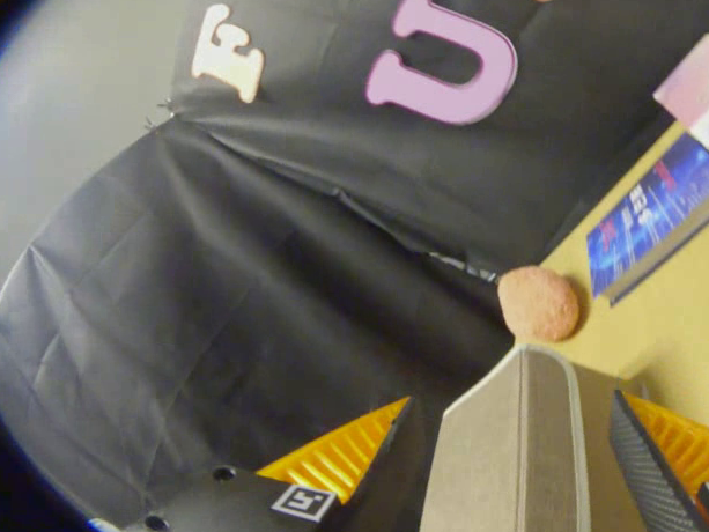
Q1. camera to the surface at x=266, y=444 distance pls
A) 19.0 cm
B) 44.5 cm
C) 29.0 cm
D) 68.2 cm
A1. D

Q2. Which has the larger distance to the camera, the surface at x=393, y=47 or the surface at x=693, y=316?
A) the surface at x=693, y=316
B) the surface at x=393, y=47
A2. B

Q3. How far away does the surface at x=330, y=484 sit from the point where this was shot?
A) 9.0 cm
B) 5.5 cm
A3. A

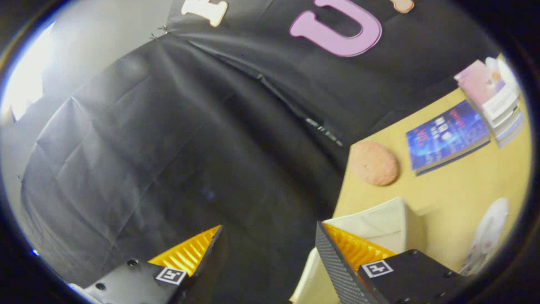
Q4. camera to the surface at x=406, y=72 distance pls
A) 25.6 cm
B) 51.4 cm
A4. B

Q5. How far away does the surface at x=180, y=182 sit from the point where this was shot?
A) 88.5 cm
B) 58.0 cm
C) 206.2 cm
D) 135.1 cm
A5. B

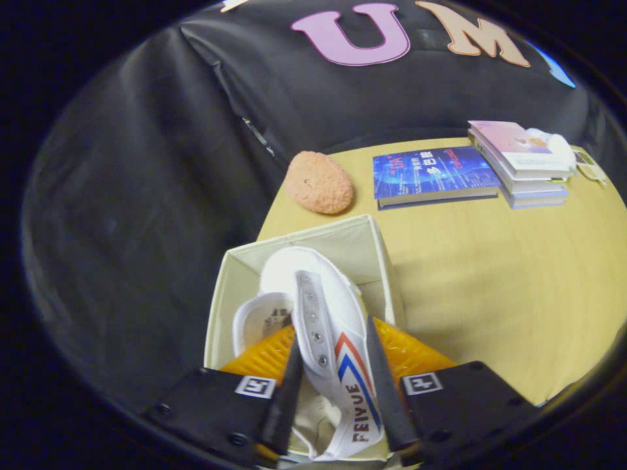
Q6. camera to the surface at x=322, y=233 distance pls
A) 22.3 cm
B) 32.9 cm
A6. A

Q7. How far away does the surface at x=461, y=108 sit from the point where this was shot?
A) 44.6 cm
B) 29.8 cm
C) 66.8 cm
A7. A

